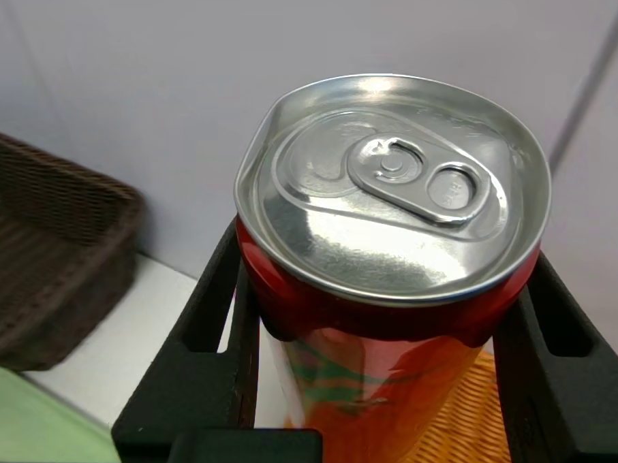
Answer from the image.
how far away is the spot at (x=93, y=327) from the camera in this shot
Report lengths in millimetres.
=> about 435 mm
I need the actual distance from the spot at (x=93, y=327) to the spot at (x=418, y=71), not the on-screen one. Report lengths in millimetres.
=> about 380 mm
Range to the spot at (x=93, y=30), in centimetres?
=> about 32.4 cm
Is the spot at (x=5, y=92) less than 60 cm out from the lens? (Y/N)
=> Y
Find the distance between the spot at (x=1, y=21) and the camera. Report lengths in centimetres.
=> about 37.1 cm
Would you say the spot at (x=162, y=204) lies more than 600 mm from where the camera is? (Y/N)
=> N
